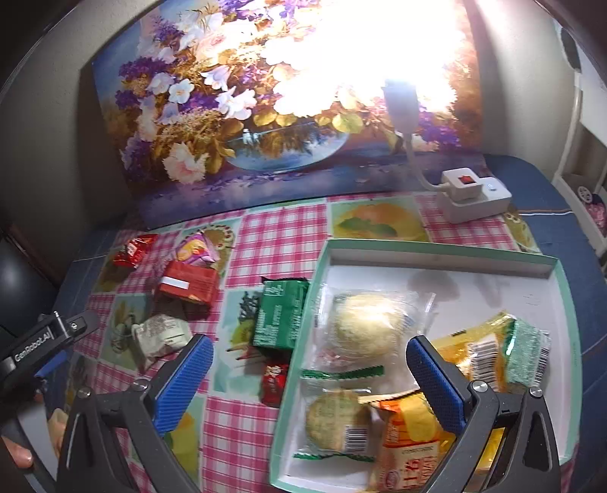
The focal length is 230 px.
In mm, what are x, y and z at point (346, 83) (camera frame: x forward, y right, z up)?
(213, 47, 221)

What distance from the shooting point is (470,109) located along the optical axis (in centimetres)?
19.8

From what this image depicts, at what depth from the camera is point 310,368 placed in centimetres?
18.4

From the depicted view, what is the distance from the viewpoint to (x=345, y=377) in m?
0.172

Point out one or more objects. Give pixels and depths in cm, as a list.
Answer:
- box (436, 261): 21.7 cm

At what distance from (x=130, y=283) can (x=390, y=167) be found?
1.467 feet

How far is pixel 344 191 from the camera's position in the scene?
31.1 cm

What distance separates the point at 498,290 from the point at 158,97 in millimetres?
509

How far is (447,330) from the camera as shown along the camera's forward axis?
0.182 m

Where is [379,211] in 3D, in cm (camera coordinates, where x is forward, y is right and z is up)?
(28.5, 9.3, 7.1)

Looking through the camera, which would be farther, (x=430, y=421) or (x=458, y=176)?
(x=458, y=176)

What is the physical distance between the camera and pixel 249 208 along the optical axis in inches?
13.62

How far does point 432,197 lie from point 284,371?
0.288 m

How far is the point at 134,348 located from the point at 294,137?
0.360 metres

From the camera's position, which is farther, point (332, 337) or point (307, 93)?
point (307, 93)

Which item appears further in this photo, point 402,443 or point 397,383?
point 397,383

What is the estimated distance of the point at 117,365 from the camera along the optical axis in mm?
232

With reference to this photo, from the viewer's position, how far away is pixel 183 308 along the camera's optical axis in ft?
0.862
